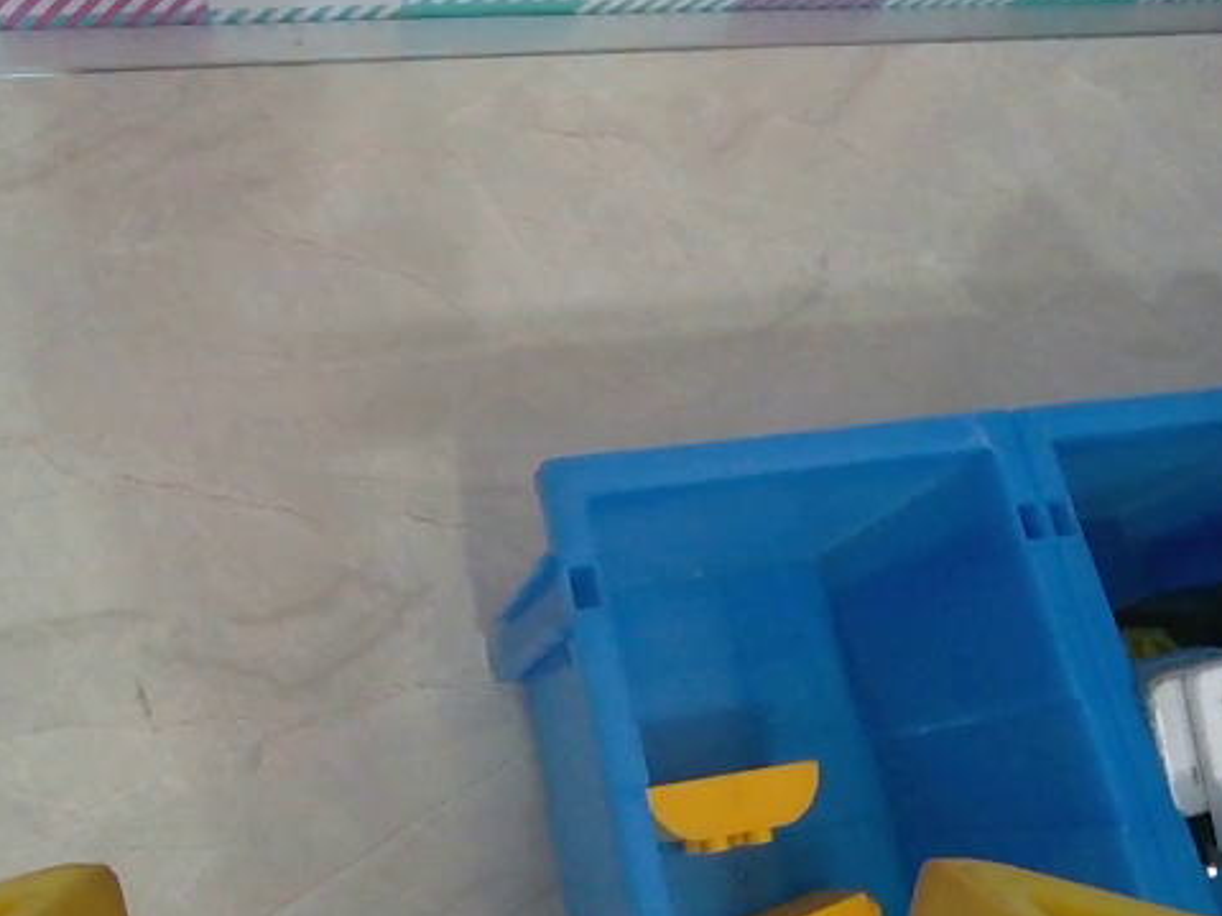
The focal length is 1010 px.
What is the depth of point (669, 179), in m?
0.448
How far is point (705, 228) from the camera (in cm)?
44.4
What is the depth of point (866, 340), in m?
0.444
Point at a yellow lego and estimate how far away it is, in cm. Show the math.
Pixel: (723, 810)
Opposite edges: (731, 773), (743, 846)
Span in pixels = sqrt((743 - 731)^2 + (846 - 773)^2) = 74 px
Physical span: about 2.6 cm
Distance from the camera = focal length * physical span / span in pixels = 1010 * 2.6 / 74 = 35.5 cm
